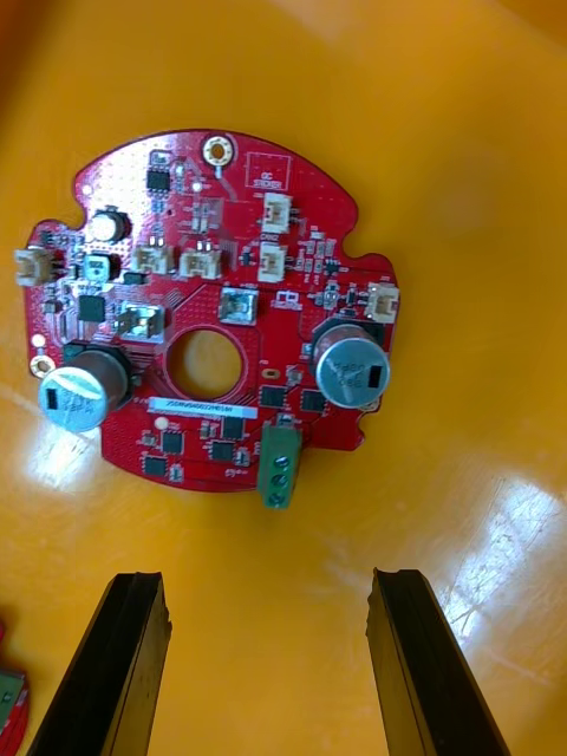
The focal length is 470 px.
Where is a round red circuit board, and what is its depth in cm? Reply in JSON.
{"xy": [213, 319], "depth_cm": 11.4}
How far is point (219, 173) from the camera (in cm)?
10.4
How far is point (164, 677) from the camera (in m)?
0.142
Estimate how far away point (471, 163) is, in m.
0.116
